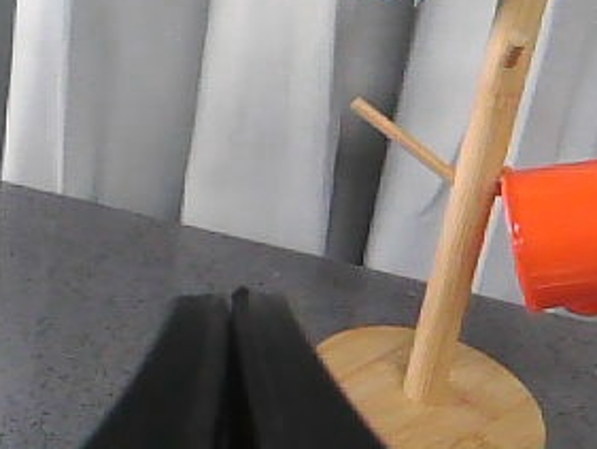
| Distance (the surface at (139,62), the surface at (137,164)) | 0.08 metres |
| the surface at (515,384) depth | 0.61 metres |
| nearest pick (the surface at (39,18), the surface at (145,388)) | the surface at (145,388) |
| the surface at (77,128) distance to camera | 0.72 metres |
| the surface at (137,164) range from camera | 0.75 metres |
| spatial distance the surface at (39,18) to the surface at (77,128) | 0.08 metres |
